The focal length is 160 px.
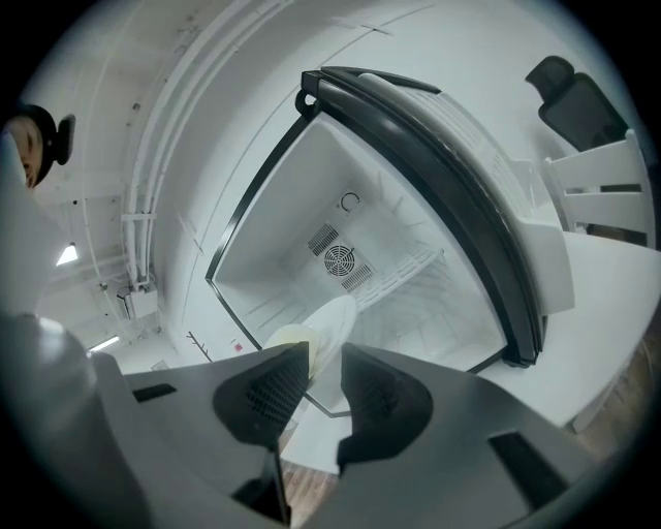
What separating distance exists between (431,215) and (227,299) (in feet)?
1.258

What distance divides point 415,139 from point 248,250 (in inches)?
12.75

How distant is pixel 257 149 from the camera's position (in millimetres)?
909

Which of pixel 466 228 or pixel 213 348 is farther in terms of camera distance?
pixel 213 348

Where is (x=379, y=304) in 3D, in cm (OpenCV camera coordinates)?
(14.1, 10.4, 39.7)

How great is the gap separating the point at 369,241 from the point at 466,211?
266mm

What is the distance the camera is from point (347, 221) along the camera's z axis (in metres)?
0.377

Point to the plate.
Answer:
(327, 315)

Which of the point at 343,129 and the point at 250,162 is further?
the point at 250,162

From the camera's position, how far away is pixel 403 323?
0.375 meters

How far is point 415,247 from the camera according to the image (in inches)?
11.48

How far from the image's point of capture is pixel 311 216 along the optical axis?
1.251ft

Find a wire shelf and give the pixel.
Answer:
[413, 272]

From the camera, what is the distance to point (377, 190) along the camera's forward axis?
25.6cm

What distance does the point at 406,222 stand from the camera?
0.260 m

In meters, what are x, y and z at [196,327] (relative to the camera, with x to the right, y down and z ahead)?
(-1.928, 0.913, 1.820)

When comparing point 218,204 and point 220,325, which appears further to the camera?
point 220,325

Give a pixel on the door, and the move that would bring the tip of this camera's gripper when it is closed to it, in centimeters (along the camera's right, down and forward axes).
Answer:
(443, 164), offset (10.5, -13.7, -0.8)

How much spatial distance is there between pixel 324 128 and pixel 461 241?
21.2 cm

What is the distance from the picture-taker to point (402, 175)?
143 millimetres
